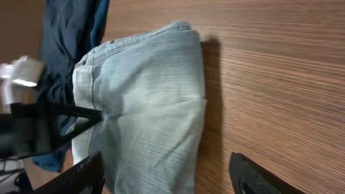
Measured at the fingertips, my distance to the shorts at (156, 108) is 5 inches.
